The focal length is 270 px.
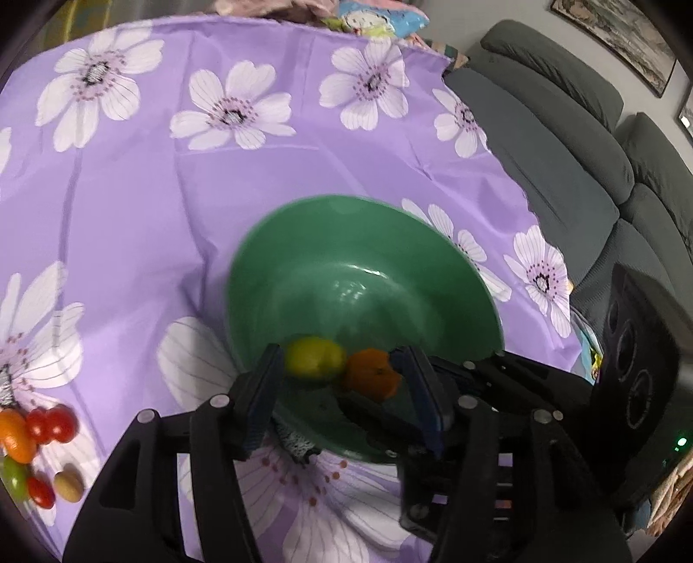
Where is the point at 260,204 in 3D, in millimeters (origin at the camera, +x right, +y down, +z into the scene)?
(-98, -89, 279)

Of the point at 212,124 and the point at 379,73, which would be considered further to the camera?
the point at 379,73

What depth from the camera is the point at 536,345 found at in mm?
333

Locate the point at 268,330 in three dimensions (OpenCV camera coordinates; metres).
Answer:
(-0.058, 0.035, 0.189)

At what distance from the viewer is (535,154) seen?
0.488 meters

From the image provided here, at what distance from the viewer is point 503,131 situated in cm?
51.2

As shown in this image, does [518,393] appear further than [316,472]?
No

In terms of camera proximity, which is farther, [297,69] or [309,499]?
[297,69]

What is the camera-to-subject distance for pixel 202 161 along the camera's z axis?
28.8 centimetres

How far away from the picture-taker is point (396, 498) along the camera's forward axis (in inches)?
5.86

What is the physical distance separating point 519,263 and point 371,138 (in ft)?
1.395

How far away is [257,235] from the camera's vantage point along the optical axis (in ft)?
0.556

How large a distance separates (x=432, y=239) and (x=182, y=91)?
456mm

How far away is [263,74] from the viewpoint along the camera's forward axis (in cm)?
36.4

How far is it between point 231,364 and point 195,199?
0.197 m

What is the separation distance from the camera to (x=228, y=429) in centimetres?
6.4

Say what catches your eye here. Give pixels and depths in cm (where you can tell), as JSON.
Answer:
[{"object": "grey sofa", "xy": [585, 174]}, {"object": "orange", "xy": [372, 372], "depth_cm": 17.4}, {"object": "purple flowered cloth", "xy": [131, 208], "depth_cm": 20.9}, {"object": "lime", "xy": [315, 358], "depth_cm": 17.2}, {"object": "green bowl", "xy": [347, 242], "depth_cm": 23.5}]

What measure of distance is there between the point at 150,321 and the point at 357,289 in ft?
0.581
